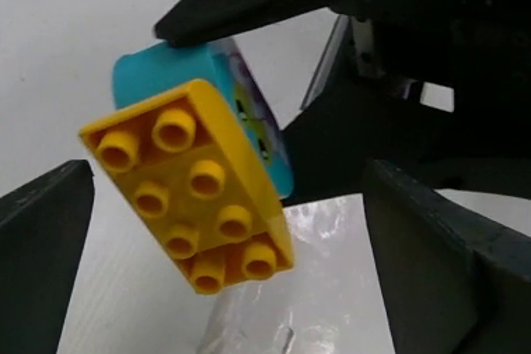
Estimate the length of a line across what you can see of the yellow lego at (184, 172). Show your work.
Physical size ≈ 5.4 cm
Edge pixels: (142, 101), (249, 278)
Size in the image = √((249 - 142)² + (278 - 101)²) = 207 px
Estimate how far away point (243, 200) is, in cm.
13.4
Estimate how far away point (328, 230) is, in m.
0.420
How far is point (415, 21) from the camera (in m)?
0.195
